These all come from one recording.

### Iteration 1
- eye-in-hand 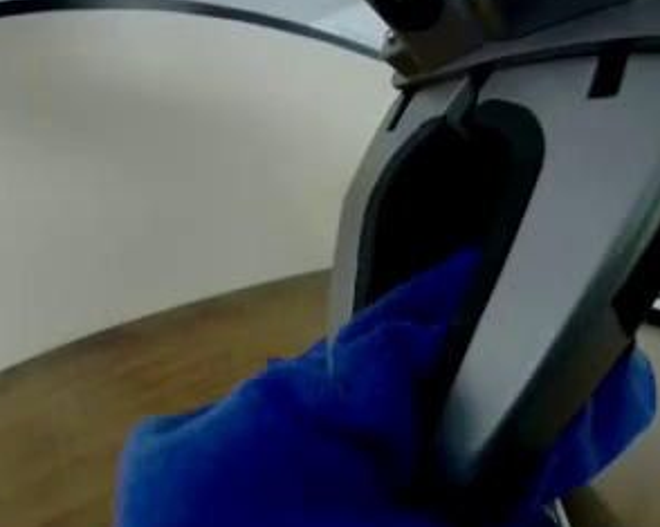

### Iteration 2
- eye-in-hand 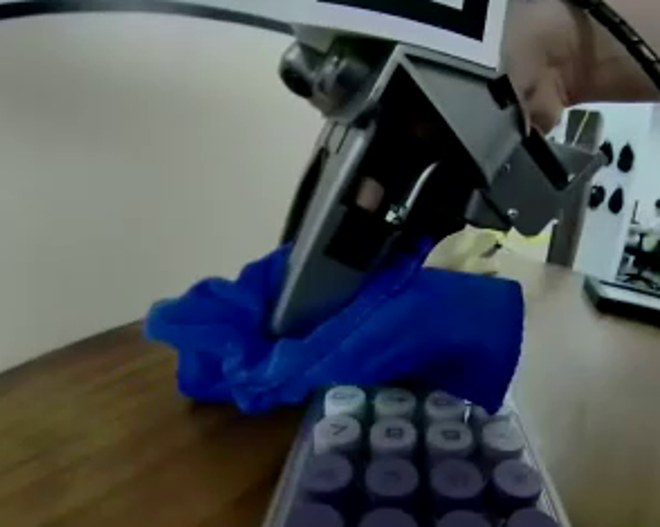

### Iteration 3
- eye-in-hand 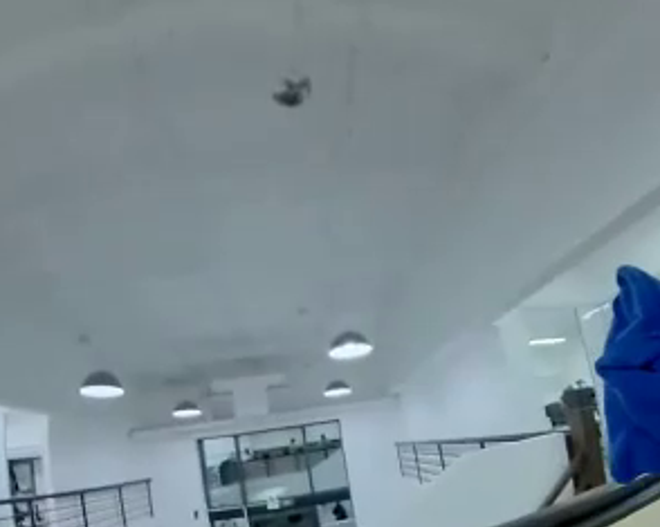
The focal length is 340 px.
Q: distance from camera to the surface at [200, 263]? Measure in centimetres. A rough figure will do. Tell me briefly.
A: 357 cm from the camera.
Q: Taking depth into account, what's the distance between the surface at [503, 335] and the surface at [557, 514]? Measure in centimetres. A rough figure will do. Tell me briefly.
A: About 310 cm apart.
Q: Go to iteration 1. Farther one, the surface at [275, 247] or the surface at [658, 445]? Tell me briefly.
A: The surface at [275, 247], I'd say.
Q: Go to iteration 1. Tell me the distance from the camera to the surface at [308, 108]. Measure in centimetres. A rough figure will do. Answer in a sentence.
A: It's about 38 cm away.
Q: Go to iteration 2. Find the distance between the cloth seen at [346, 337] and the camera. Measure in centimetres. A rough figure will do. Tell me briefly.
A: Roughly 14 cm.
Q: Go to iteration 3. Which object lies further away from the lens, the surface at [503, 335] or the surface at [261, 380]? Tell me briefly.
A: the surface at [261, 380]
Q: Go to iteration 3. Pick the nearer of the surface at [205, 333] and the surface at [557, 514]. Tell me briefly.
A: The surface at [557, 514].
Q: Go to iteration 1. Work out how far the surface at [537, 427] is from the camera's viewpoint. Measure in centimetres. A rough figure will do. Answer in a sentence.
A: Its depth is about 6 cm.
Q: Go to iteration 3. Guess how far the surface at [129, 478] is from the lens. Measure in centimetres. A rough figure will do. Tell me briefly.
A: Roughly 475 cm from the viewpoint.
